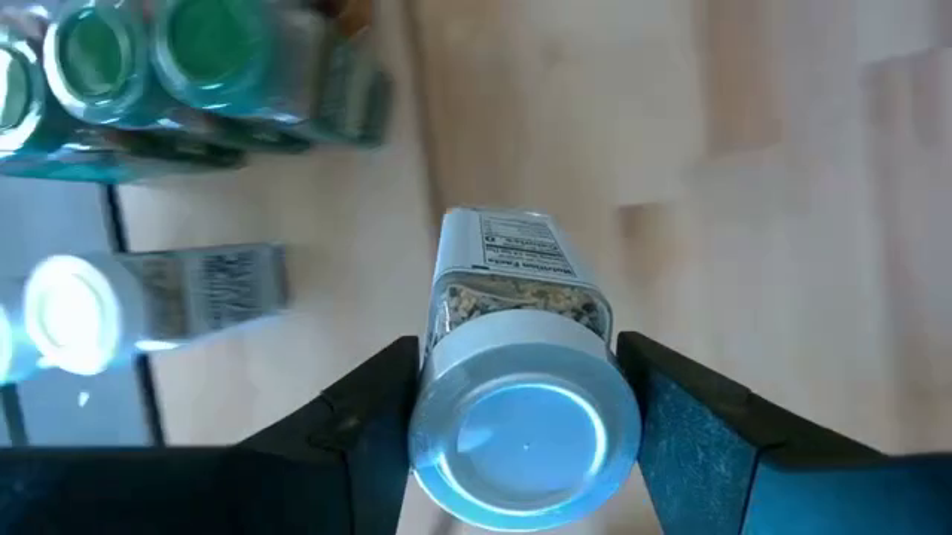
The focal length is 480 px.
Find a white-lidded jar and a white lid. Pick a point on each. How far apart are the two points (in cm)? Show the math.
White-lidded jar: at (527, 421), depth ≈ 8.5 cm
White lid: at (84, 306), depth ≈ 17.8 cm
Gap in the image plane ≈ 15.7 cm
Depth gap = 17.8 − 8.5 = 9.3 cm
Straight-line distance = √(gap in the image plane² + depth gap²) = √(15.7² + 9.3²) = 18.2 cm
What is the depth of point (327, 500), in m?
0.05
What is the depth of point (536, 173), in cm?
28.7
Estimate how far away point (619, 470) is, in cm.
8.8
